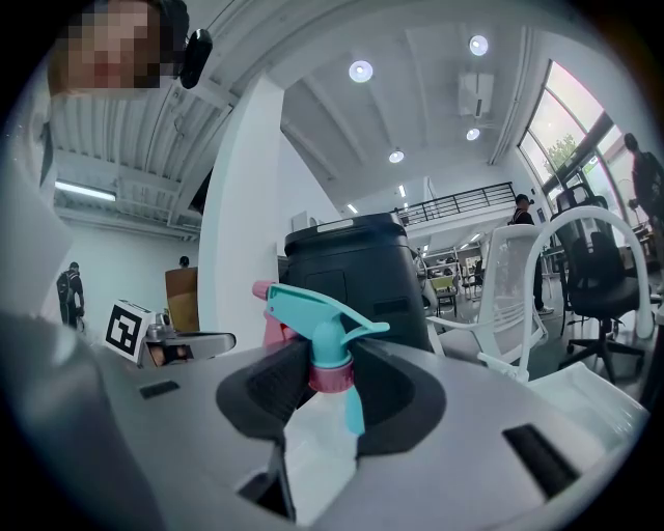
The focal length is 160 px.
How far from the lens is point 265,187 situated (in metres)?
0.595

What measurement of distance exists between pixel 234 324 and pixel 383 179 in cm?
630.5

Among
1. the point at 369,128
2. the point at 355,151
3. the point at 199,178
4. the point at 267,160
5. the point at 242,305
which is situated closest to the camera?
the point at 242,305

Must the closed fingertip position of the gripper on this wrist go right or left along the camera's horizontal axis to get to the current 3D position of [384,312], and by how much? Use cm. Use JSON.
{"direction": "right", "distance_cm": 18.5}

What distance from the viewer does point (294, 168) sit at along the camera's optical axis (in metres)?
2.448

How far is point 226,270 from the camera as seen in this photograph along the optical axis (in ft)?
1.344

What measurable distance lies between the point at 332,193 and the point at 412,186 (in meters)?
3.117

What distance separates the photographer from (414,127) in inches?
133.23

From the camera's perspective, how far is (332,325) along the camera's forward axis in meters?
0.092

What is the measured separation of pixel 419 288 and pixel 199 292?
2.620 ft

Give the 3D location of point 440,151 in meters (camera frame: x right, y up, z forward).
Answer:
(3.645, 3.733, 3.938)

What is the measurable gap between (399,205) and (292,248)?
20.889 ft

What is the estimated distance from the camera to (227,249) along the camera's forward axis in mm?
423

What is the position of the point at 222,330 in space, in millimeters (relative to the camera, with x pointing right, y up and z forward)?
(-299, -185, 361)

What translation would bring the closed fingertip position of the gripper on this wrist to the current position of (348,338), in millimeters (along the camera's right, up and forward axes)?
(17, 7, -17)

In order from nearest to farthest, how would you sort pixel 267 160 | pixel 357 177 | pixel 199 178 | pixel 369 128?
pixel 267 160
pixel 199 178
pixel 369 128
pixel 357 177

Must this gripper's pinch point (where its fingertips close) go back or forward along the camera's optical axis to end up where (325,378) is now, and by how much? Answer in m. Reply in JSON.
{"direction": "back", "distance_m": 0.019}

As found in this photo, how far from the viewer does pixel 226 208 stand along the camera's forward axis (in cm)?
43.3

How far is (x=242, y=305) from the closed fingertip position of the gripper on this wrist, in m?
0.428

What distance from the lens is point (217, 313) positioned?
36.1 centimetres

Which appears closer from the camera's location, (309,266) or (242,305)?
(242,305)

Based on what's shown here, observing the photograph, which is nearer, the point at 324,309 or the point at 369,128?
the point at 324,309

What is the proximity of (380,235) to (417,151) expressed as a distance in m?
5.822

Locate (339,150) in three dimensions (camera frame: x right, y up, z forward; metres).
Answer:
(0.275, 3.681, 4.467)

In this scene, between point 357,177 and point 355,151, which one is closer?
point 355,151

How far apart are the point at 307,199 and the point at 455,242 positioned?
224.07 inches

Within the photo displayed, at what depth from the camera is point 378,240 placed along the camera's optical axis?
549mm
